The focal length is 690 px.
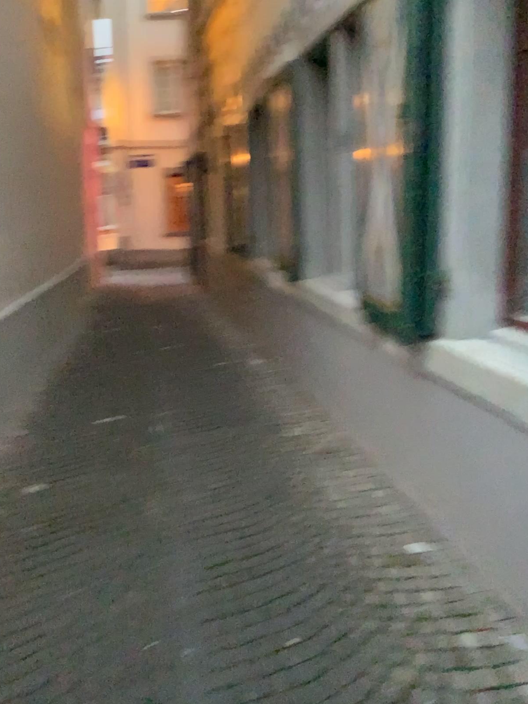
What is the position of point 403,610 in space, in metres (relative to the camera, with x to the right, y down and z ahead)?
(0.46, 0.85, 2.35)

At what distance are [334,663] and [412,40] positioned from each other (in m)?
2.10

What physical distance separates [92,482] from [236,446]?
90 cm

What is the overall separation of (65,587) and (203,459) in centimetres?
146

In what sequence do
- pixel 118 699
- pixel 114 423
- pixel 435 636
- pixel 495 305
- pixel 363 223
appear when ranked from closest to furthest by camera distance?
pixel 118 699, pixel 435 636, pixel 495 305, pixel 363 223, pixel 114 423

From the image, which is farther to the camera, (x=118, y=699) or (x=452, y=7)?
(x=452, y=7)

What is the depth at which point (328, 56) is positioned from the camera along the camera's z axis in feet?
12.6

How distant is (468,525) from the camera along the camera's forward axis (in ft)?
7.80

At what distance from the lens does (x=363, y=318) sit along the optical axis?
114 inches

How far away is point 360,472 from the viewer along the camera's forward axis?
3.47 meters

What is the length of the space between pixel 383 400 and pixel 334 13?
72.9 inches

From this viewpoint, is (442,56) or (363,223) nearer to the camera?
(442,56)

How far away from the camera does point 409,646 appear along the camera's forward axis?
2.16m

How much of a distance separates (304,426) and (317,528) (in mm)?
1340

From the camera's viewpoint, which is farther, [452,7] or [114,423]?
[114,423]

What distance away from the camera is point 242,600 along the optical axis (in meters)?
2.47

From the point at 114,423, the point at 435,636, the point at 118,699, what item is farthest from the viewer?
the point at 114,423

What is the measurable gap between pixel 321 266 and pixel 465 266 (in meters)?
1.55

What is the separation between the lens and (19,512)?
124 inches

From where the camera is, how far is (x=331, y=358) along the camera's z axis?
386 cm

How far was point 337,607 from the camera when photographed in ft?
7.86

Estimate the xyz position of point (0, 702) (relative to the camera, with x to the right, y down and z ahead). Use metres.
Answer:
(-0.72, 0.96, 1.92)

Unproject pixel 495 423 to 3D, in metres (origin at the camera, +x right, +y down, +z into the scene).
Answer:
(0.70, 0.22, 2.15)
